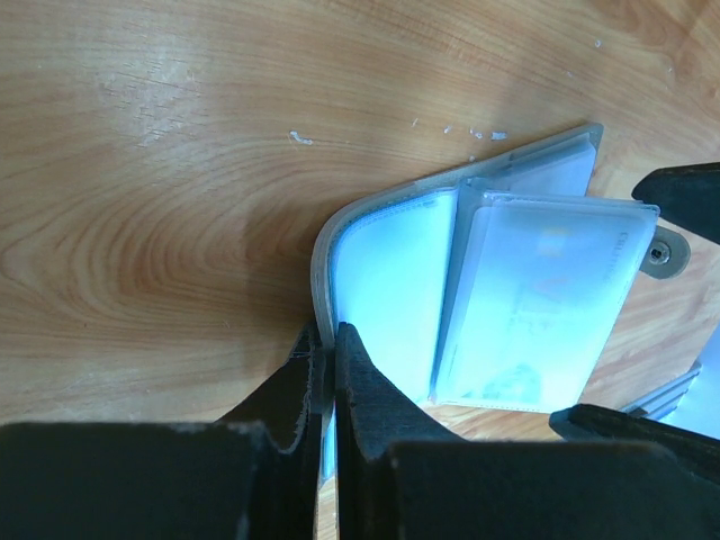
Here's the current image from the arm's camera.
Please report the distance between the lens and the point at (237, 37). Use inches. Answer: Close to 3.8 in.
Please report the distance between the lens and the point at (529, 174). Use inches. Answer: Close to 7.0 in.
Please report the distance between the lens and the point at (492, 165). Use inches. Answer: Close to 6.6 in.
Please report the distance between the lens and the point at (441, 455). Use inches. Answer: Close to 1.3 in.
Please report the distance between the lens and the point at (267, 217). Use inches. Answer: Close to 4.8 in.
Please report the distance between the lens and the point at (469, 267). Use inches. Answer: Close to 6.5 in.
